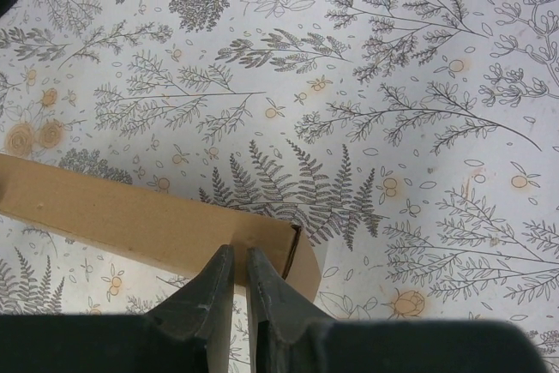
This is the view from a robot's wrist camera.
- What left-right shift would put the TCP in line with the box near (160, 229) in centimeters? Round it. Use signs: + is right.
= -3
